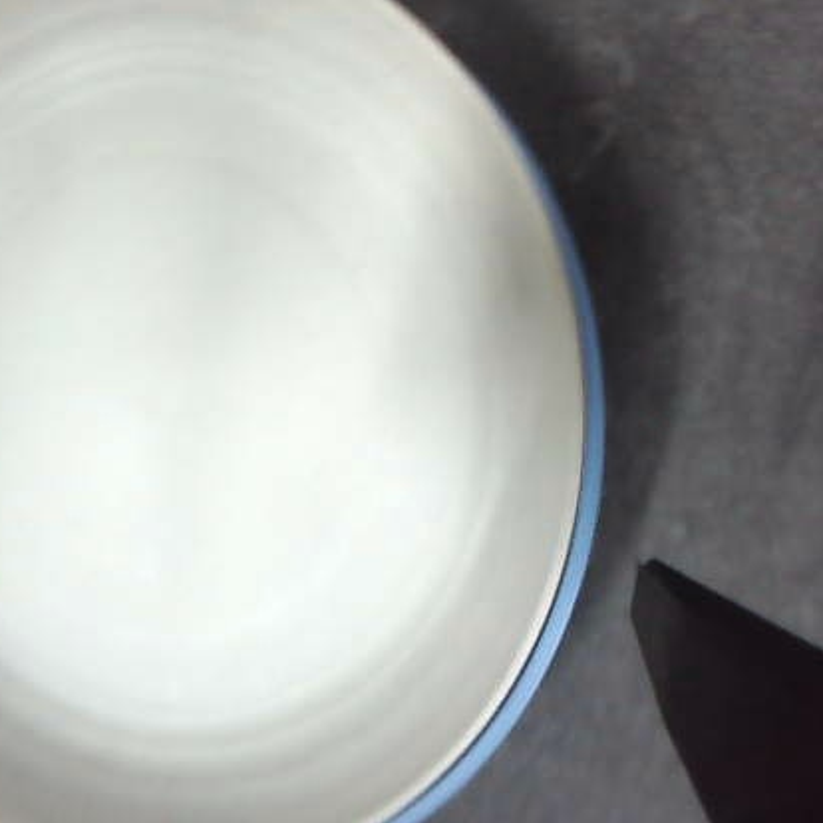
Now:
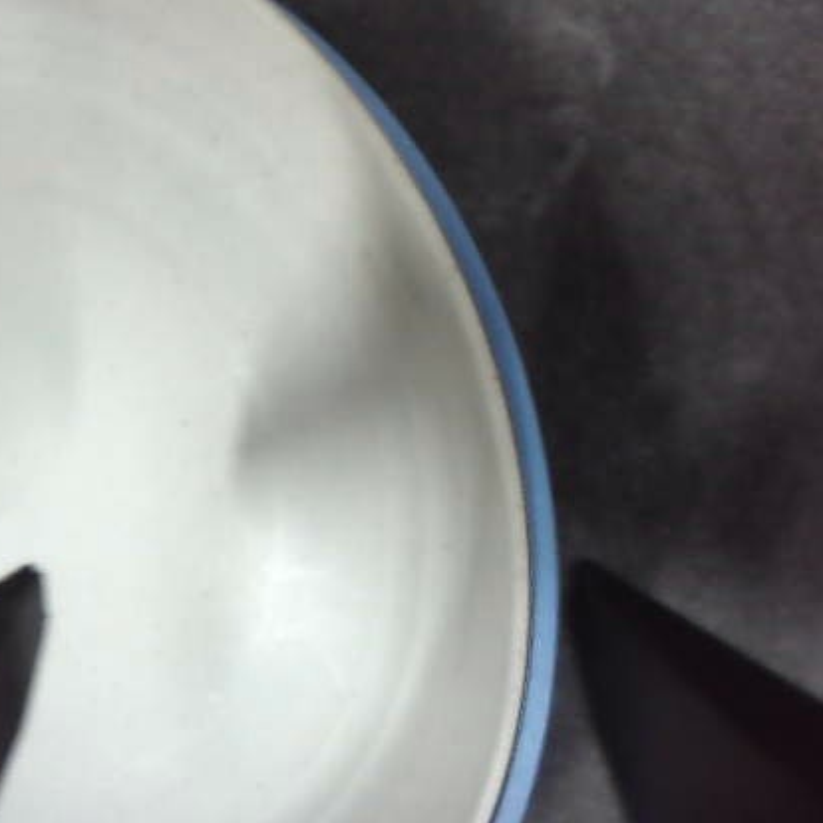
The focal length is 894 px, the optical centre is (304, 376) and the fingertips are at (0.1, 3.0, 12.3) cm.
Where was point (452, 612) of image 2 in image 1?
[518, 468]
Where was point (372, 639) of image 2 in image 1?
[454, 499]
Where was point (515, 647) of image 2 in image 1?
[571, 478]
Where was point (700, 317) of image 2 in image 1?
[696, 247]
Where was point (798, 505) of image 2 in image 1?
[768, 380]
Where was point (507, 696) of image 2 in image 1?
[564, 515]
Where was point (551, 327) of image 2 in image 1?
[588, 259]
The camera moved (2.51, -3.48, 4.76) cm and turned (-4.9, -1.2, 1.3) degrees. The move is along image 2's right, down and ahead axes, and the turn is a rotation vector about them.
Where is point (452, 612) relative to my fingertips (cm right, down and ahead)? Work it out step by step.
In image 1: (518, 468)
Lens distortion: small
With the camera's turn undone = (518, 468) rotated by (4.9, 1.2, -1.3) degrees = (538, 386)
Disparity in y = 386 - 612 = -226 px
Pixels from centre = 386 - 376 = 10 px
Depth = (focal length × move down - pixels from centre × move ahead) / disparity = (894 × (-3.48) - 10 × 4.76) / (-226) = (-3111.12 - 47.6) / (-226) = -3158.72 / (-226) = 14.0 cm
Right of the camera = (x - centre x) × depth / focal length = (452 - 304) × 14.0 / 894 = 2.3 cm
Down from the camera = (y - centre y) × depth / focal length = (612 - 376) × 14.0 / 894 = 3.7 cm
Offset = (right, down, depth) - fingertips = (2.3, 3.7, 14.0) - (0.1, 3.0, 12.3) = (2.2, 0.7, 1.7) cm
Would the fingertips close on that exact spot? maybe
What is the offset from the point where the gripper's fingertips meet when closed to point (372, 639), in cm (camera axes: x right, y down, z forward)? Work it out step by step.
In image 1: (454, 499)
Lens distortion: small
With the camera's turn undone = (454, 499) rotated by (4.9, 1.2, -1.3) degrees = (474, 419)
Disparity in y = 419 - 639 = -220 px
Pixels from centre = 419 - 376 = 43 px
Depth = (focal length × move down - pixels from centre × move ahead) / disparity = (894 × (-3.48) - 43 × 4.76) / (-220) = (-3111.12 - 204.68) / (-220) = -3315.8 / (-220) = 15.1 cm
Right of the camera = (x - centre x) × depth / focal length = (372 - 304) × 15.1 / 894 = 1.1 cm
Down from the camera = (y - centre y) × depth / focal length = (639 - 376) × 15.1 / 894 = 4.4 cm
Offset = (right, down, depth) - fingertips = (1.1, 4.4, 15.1) - (0.1, 3.0, 12.3) = (1.0, 1.4, 2.8) cm
Would the fingertips close on that exact spot? no
